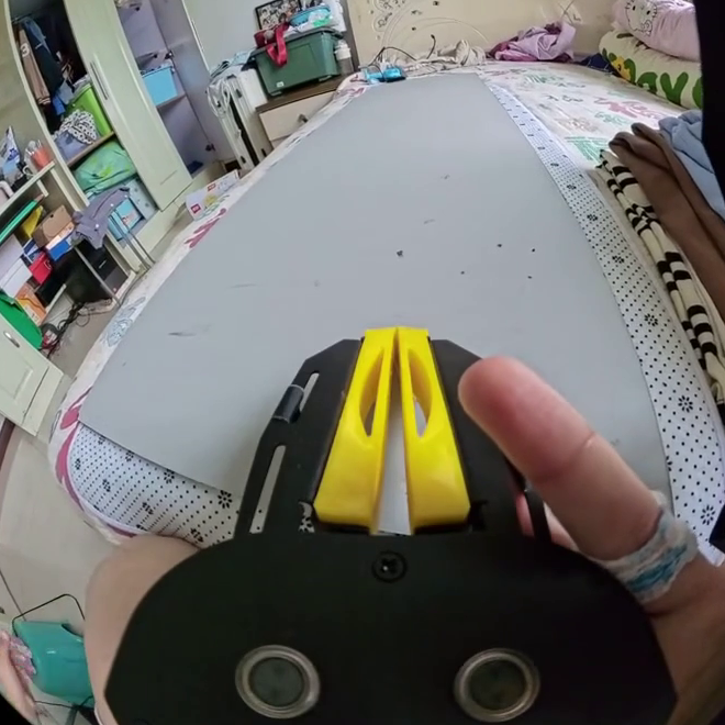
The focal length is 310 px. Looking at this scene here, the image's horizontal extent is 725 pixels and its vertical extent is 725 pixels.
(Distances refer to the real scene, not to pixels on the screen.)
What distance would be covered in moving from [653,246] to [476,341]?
0.25m

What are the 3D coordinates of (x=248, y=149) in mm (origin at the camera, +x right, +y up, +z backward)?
(-986, 1687, -2058)

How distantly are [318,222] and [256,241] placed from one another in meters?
0.10

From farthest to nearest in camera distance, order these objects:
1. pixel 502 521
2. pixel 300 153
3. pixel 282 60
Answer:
pixel 282 60
pixel 300 153
pixel 502 521

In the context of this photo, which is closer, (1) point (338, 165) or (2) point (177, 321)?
(2) point (177, 321)

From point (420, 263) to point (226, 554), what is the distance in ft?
0.91

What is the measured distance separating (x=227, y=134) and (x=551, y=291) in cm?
273.6

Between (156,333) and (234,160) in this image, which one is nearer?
(156,333)

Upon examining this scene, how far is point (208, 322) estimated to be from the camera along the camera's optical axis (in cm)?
32.7

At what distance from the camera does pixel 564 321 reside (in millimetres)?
202

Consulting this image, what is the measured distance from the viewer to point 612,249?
0.23 metres

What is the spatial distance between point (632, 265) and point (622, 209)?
0.14m

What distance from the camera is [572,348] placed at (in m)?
0.19

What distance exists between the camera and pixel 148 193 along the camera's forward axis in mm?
2143

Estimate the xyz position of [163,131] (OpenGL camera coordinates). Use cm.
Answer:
(-190.4, 199.0, -197.0)

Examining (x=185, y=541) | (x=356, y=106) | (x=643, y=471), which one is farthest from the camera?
(x=356, y=106)

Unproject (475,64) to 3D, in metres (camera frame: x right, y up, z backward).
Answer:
(0.653, 1.839, -1.243)

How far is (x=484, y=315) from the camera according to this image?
22.7 centimetres

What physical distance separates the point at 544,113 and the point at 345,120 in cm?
59.1

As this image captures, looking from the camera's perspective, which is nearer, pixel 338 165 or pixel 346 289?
pixel 346 289

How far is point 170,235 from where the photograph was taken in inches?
90.08

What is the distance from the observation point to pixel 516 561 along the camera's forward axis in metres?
0.05

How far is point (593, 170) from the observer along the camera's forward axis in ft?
1.07
